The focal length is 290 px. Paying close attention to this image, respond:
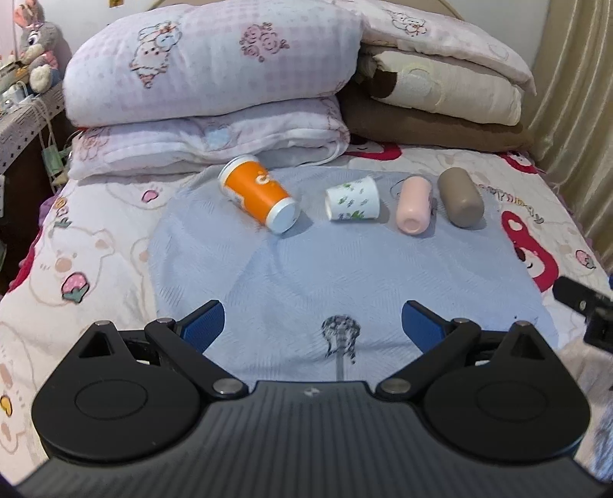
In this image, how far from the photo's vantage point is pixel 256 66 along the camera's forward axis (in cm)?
43.6

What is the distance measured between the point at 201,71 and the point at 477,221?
607 mm

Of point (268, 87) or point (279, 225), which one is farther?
point (268, 87)

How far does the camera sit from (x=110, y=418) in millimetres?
40

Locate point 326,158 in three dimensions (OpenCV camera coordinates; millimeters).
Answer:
(35, -168, 604)

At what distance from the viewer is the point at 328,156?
0.602 meters

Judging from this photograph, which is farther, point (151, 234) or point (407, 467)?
point (151, 234)

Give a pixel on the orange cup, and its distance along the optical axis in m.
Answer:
[258, 193], 0.438 m

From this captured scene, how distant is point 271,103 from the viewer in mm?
535

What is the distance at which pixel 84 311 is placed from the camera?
33.7 centimetres

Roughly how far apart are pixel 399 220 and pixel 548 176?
3.632ft

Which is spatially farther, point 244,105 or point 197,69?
point 244,105

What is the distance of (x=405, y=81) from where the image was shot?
0.570m

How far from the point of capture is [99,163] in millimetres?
481

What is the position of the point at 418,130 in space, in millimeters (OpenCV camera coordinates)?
(287, -277, 679)

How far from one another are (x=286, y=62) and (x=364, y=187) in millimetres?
264

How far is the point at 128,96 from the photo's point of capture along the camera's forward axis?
411 mm

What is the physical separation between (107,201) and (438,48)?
84.4 cm
